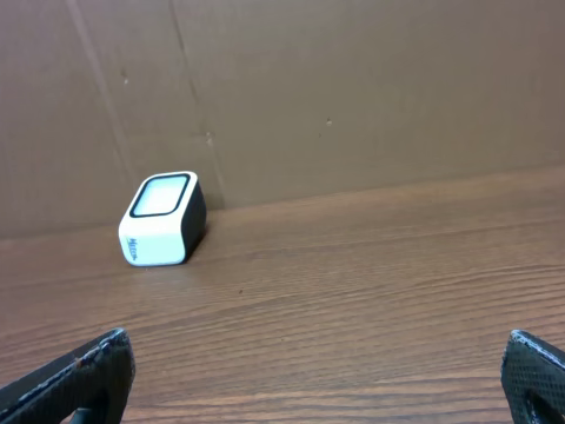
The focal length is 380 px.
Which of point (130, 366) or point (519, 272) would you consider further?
point (519, 272)

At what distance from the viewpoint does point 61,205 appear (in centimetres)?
70.5

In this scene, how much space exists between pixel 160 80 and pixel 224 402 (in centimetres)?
47.5

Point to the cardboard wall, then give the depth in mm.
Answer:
(413, 94), 566 mm

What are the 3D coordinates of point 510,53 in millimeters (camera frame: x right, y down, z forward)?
(334, -232, 527)

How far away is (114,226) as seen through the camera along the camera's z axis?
687mm

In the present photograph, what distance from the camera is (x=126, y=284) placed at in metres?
0.503

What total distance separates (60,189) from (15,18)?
0.264 m

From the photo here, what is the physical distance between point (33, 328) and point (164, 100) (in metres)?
0.355

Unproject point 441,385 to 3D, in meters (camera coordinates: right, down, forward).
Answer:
(0.120, 0.131, 0.277)

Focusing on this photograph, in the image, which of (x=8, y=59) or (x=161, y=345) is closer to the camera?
(x=161, y=345)

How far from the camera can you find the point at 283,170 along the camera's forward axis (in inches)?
25.08

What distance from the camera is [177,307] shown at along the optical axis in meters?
0.436

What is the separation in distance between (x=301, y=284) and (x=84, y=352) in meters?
0.355

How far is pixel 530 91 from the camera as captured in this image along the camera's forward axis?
54.6 cm

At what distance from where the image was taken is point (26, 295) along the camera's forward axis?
0.529 m

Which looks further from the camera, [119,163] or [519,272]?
[119,163]

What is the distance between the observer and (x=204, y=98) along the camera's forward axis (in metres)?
0.601
